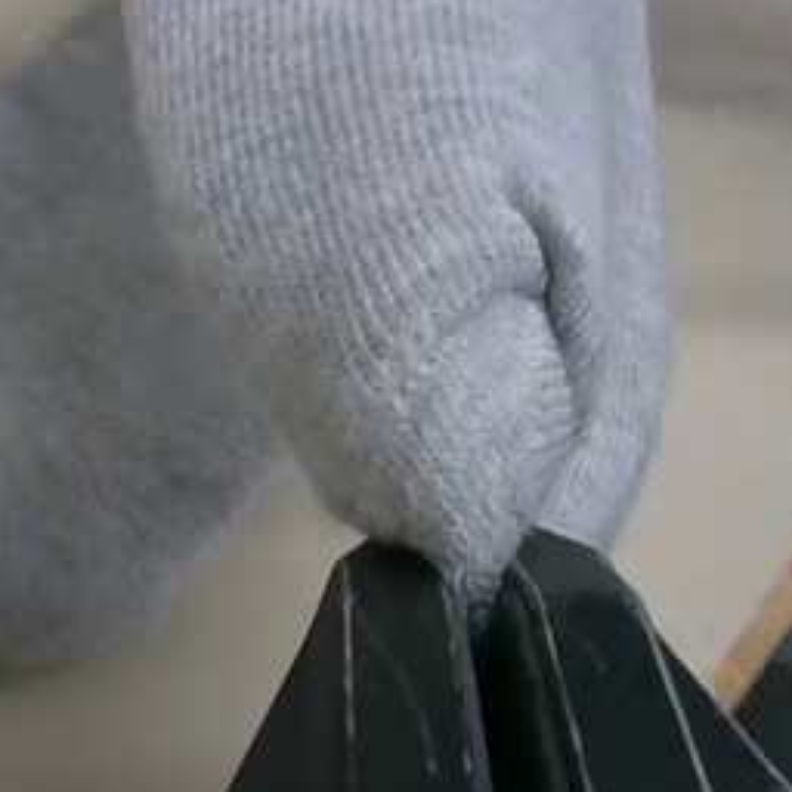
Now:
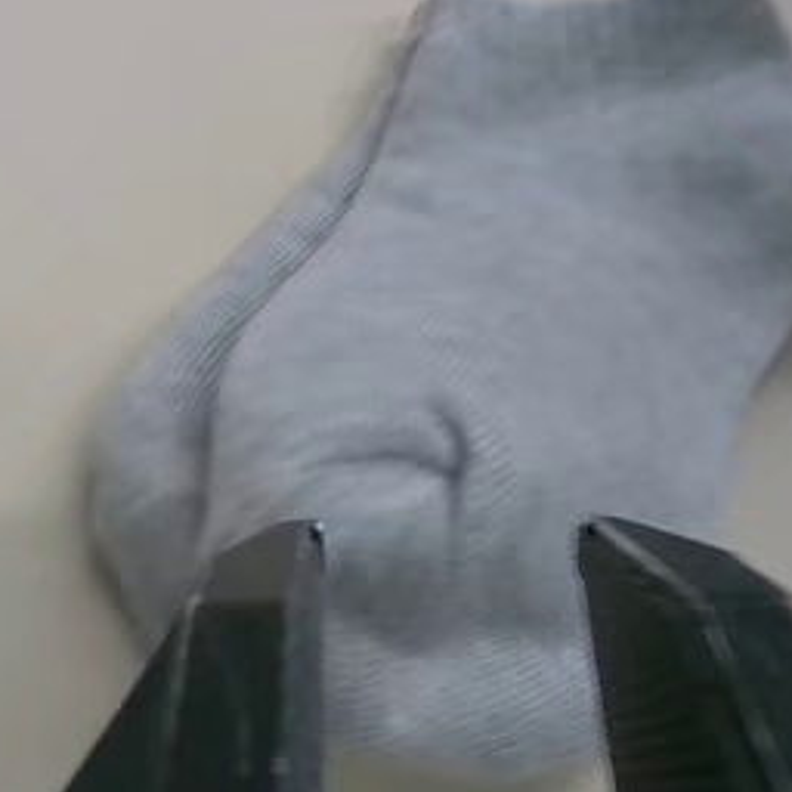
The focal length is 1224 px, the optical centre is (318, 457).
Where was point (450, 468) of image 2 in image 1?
moved
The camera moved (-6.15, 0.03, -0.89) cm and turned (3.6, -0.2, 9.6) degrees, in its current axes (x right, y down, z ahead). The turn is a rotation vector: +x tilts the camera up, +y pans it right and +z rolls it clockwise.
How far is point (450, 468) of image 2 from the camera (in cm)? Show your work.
In image 1: it moved, so can't triangulate
Estimated depth ≈ 14.5 cm
